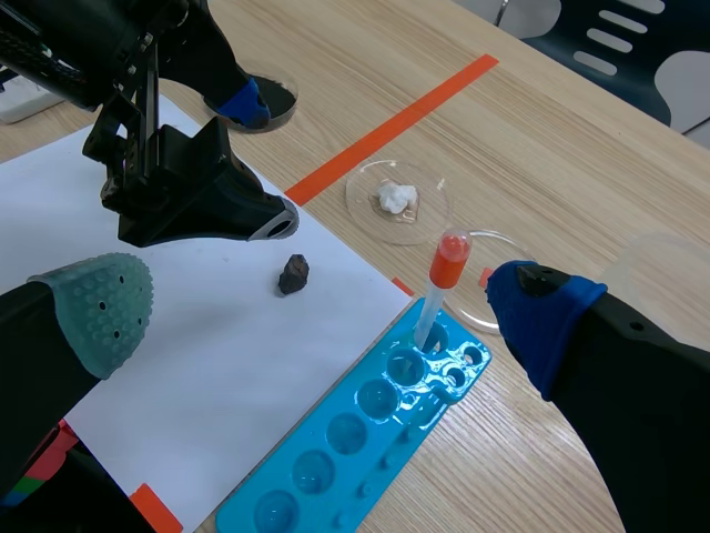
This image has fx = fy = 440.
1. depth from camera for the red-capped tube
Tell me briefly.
The z-distance from the camera to the red-capped tube is 222 mm.
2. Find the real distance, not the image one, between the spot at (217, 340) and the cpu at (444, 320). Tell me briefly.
I can't find the cpu in this picture.
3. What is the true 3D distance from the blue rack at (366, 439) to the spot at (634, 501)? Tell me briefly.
As the crow flies, the blue rack at (366, 439) to the spot at (634, 501) is 202 mm.
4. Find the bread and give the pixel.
I don't see any bread in this image.
